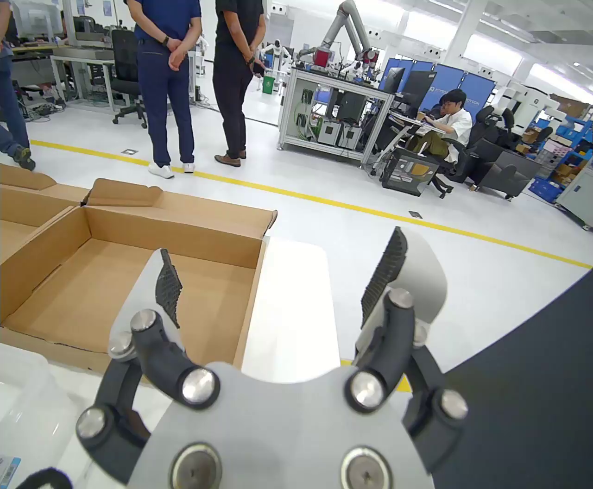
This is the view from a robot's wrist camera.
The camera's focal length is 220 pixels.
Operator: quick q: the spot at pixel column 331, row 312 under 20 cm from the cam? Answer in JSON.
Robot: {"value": false}
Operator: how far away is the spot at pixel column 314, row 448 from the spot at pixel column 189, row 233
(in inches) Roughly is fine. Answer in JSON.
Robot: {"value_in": 15}
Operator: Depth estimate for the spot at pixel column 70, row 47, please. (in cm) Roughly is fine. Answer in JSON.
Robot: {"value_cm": 268}
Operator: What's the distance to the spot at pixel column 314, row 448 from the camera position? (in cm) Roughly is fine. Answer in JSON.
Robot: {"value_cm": 5}
